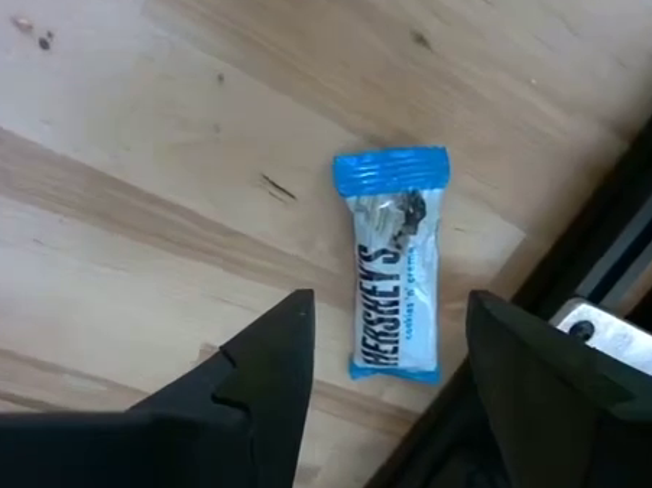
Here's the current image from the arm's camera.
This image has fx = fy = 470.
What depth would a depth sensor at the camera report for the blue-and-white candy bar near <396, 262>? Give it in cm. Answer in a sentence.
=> The camera is 14.3 centimeters from the blue-and-white candy bar near <396, 262>.
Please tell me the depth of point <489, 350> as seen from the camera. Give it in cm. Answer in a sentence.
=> The camera is 9.2 centimeters from point <489, 350>.
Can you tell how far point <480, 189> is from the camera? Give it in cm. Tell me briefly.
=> 15.4 centimeters or so.
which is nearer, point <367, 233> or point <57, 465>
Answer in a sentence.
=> Point <57, 465> is nearer.
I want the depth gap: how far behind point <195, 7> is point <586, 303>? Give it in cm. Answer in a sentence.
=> Point <586, 303> is farther by 2.8 centimeters.
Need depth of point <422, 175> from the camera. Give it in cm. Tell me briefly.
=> Roughly 13.6 centimeters from the viewpoint.
